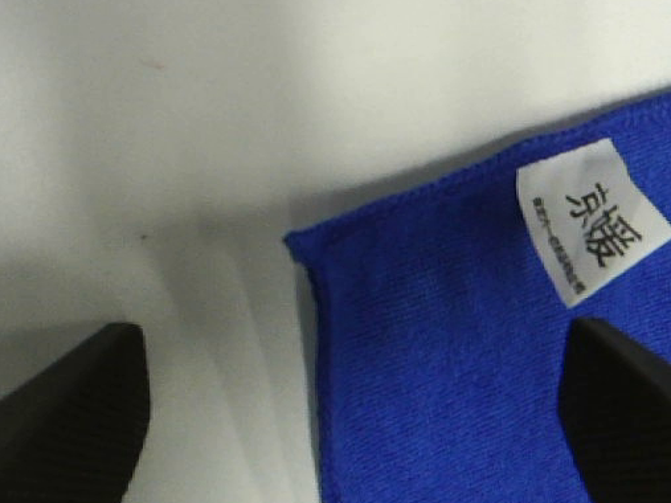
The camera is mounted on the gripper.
Q1. How far is pixel <605, 20> away from pixel <598, 66> (centimetres)? Leave out the unit.
A1. 1.1

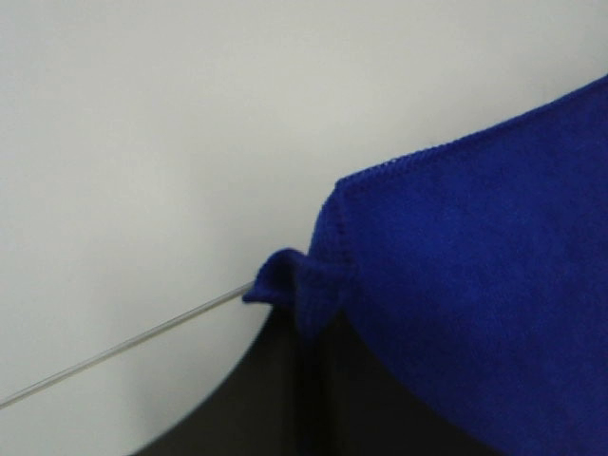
Q2. How far is pixel <222, 351> away from pixel <197, 211> (centimetres)? Leave out the unit.
A2. 8.7

